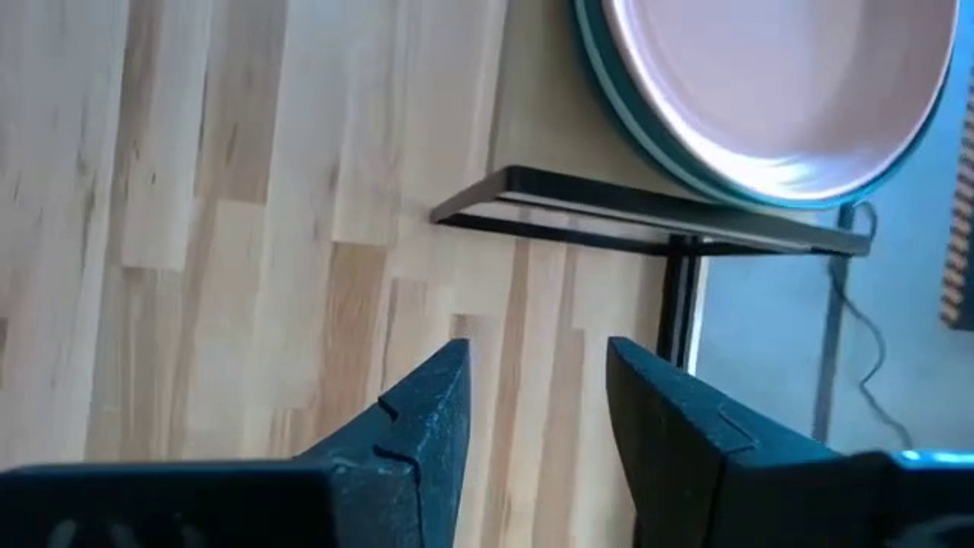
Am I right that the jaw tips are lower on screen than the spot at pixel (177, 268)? yes
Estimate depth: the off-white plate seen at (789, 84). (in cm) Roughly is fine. 23 cm
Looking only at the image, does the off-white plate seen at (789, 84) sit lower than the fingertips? no
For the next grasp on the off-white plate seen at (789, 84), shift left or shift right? right
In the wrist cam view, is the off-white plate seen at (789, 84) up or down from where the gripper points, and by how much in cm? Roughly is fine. up: 6 cm
